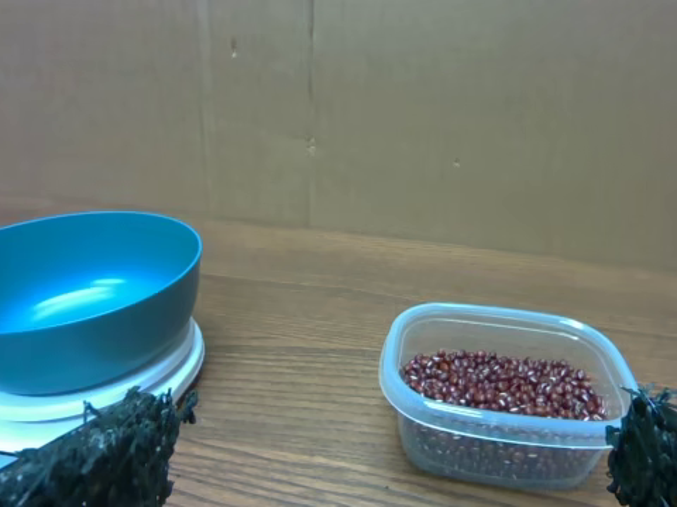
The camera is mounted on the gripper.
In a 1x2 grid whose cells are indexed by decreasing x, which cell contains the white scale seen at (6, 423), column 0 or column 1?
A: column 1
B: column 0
A: column 1
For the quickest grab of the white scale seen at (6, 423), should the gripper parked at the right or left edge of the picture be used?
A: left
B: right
A: left
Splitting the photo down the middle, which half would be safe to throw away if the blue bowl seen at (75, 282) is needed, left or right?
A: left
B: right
B: right
